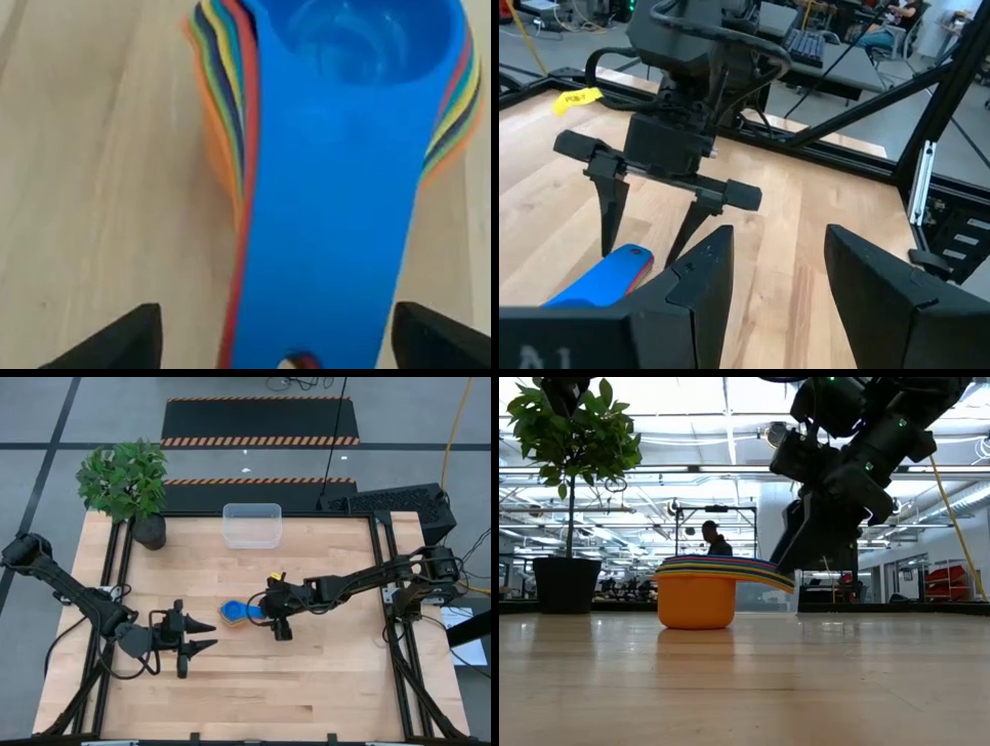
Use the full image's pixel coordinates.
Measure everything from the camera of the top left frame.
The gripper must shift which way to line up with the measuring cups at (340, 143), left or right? Right, judging by the image.
